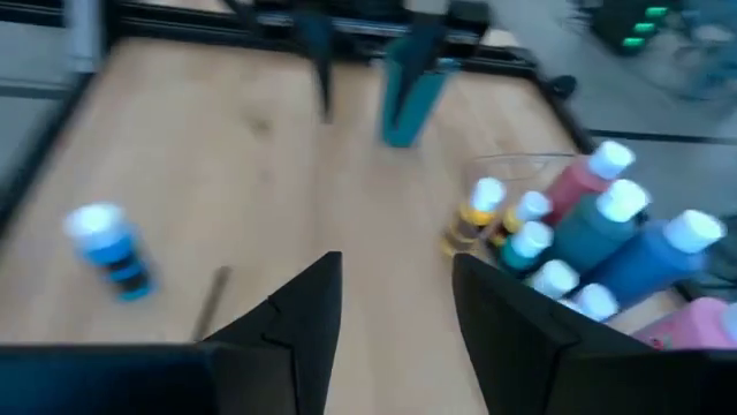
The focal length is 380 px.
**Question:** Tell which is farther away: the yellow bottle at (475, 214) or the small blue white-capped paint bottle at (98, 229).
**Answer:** The farther one is the yellow bottle.

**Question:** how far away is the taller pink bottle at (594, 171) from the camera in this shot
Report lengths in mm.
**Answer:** I'd say 330 millimeters.

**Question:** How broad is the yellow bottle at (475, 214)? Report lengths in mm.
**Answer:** Just about 30 millimeters.

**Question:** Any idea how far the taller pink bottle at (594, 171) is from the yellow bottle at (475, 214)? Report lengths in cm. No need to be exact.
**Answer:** About 11 centimeters, straight-line.

